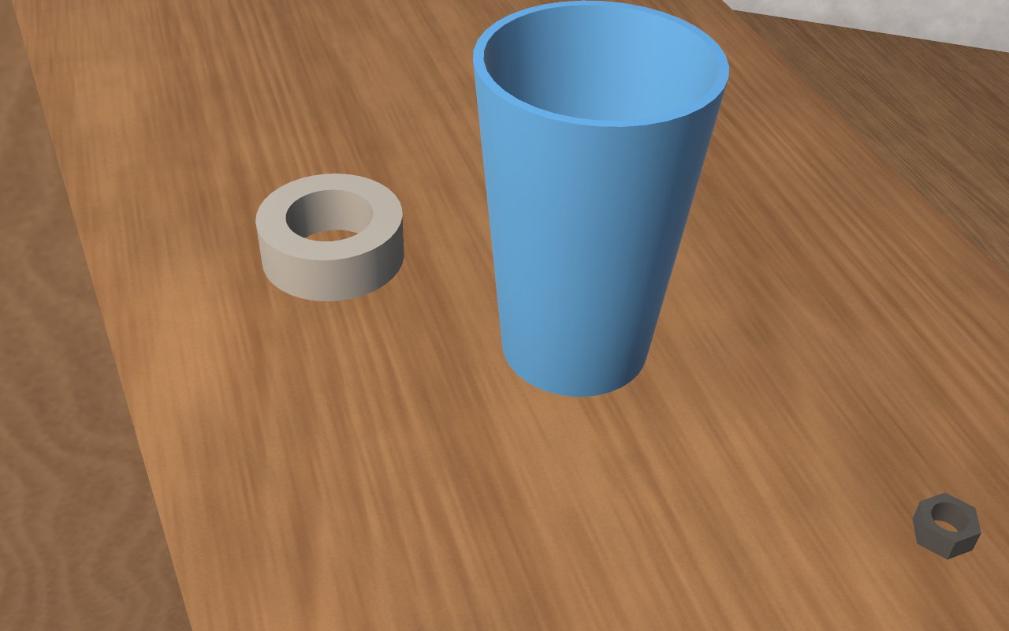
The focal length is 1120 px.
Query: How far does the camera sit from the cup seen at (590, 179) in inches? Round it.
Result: About 12 inches from the camera.
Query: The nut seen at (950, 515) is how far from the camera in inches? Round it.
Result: 13 inches from the camera.
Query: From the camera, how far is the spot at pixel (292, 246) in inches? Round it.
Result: The camera is 16 inches from the spot at pixel (292, 246).
